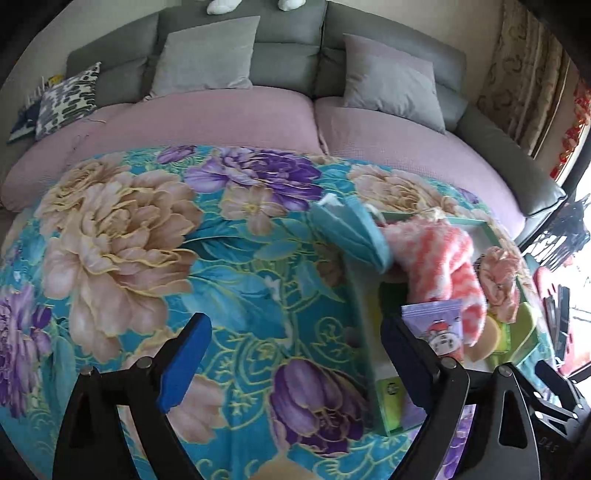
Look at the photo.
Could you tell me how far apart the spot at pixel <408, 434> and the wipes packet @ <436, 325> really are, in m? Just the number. 0.11
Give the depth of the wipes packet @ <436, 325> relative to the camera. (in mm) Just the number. 140
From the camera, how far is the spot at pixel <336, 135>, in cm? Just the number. 49
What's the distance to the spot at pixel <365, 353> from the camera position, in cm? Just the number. 17
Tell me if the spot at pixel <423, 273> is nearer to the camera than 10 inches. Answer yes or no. Yes.
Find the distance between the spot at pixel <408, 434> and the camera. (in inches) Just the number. 5
